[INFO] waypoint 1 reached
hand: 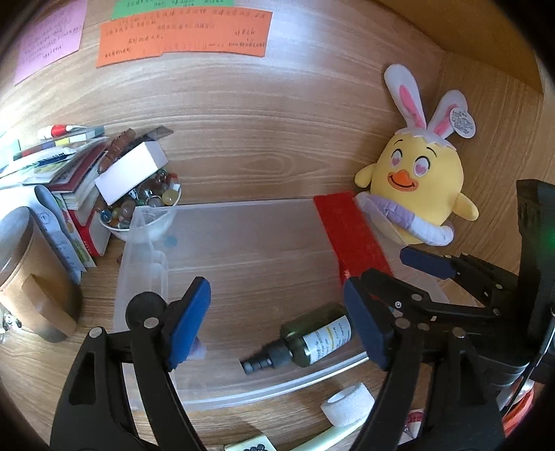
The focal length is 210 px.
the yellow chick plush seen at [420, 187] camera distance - 0.231m.
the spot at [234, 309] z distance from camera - 0.191m.
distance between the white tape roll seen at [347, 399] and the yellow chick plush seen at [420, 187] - 0.253m.
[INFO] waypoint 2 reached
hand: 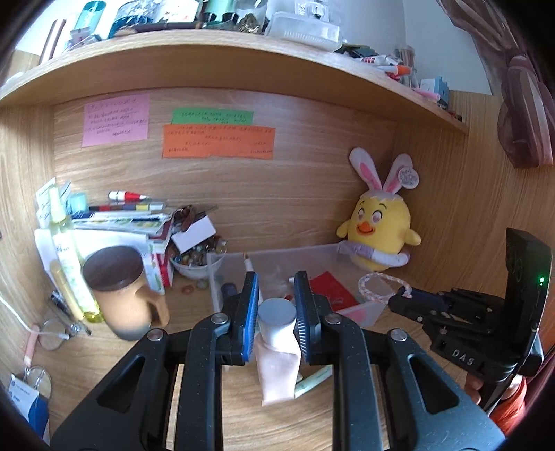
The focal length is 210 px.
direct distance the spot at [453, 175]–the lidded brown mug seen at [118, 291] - 0.580m.
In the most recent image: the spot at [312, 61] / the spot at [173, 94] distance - 0.262m.
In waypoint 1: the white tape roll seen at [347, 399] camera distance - 0.109m.
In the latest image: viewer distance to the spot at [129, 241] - 0.236m.
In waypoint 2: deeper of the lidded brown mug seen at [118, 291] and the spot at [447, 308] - The lidded brown mug seen at [118, 291].
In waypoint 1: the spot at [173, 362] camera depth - 0.062m.
